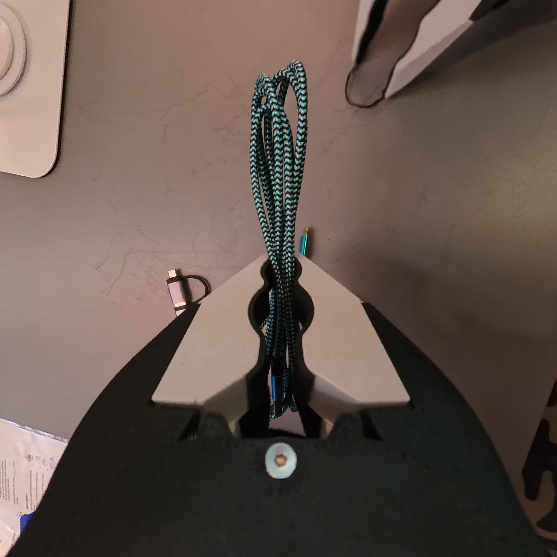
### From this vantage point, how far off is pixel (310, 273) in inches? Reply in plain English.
About 4.3 in from the camera.

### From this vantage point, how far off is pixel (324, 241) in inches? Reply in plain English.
About 8.6 in from the camera.

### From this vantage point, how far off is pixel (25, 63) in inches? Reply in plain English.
About 10.3 in from the camera.

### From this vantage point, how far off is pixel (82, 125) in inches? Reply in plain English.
About 10.2 in from the camera.

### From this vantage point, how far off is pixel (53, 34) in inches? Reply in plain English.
About 9.9 in from the camera.

